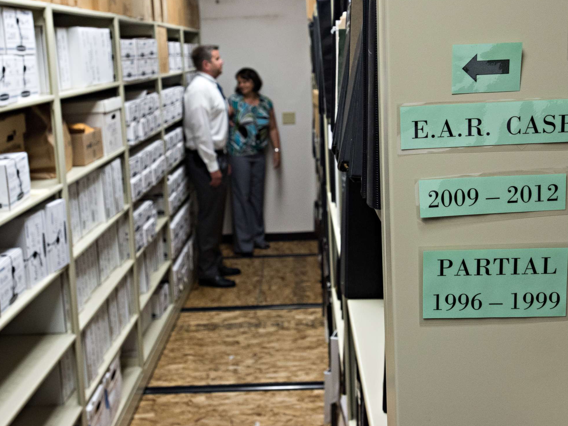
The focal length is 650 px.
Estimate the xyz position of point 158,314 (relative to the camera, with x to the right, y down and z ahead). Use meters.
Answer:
(-0.78, 0.63, 4.09)

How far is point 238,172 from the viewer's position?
18.8 feet

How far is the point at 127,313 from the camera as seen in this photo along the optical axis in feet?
11.2

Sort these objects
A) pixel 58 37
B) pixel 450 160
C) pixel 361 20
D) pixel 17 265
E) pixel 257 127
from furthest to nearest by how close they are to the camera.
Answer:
pixel 257 127 → pixel 58 37 → pixel 17 265 → pixel 361 20 → pixel 450 160

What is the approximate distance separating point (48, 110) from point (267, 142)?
11.7 ft

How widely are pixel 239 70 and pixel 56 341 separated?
12.1 feet

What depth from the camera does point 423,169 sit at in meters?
0.77

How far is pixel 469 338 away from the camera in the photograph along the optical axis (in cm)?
82

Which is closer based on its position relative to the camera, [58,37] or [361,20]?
[361,20]

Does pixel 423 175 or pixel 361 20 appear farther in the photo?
pixel 361 20

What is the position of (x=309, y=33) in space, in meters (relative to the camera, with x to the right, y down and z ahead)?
(0.17, -1.22, 4.46)

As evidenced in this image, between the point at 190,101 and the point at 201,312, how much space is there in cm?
151

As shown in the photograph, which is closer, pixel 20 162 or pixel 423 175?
pixel 423 175

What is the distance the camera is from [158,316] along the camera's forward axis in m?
4.09

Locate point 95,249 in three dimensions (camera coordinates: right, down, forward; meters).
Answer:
(-0.84, 0.16, 2.94)

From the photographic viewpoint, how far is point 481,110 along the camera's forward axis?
0.76 meters

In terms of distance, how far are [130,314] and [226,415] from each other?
2.50 ft

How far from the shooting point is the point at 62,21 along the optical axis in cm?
299

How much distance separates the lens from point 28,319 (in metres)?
2.49

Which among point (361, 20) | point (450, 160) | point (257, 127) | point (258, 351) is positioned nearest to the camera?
point (450, 160)

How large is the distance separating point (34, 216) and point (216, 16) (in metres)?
4.12

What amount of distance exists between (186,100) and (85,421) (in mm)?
2723

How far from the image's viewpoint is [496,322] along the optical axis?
32.1 inches
